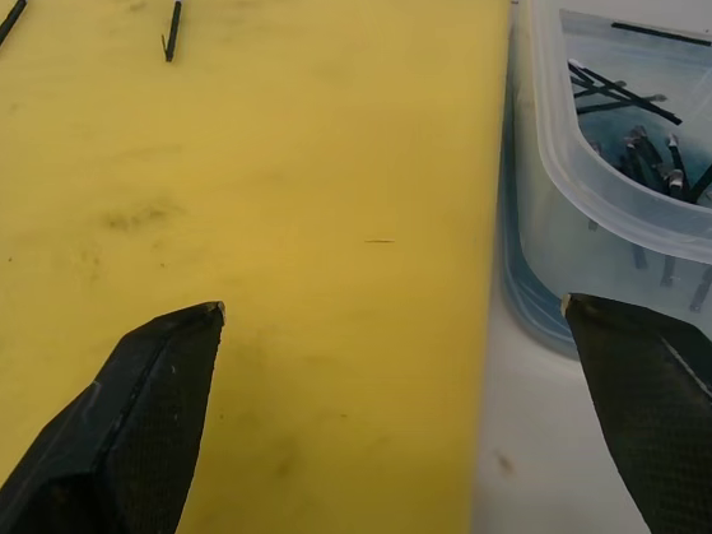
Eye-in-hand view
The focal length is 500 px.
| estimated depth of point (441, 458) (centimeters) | 10 |
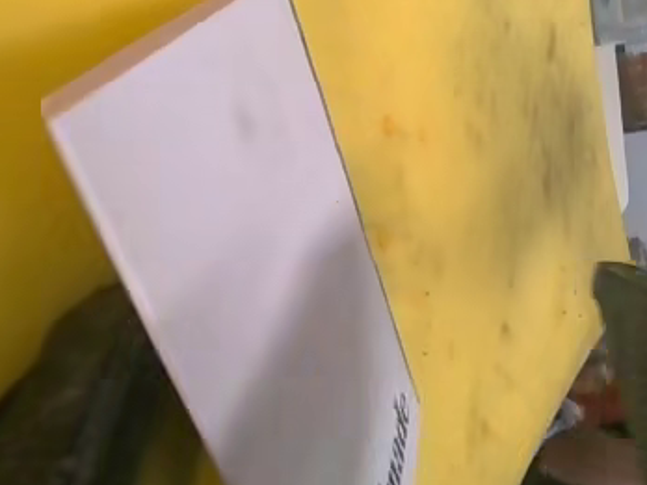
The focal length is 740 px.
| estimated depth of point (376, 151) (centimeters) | 14 |
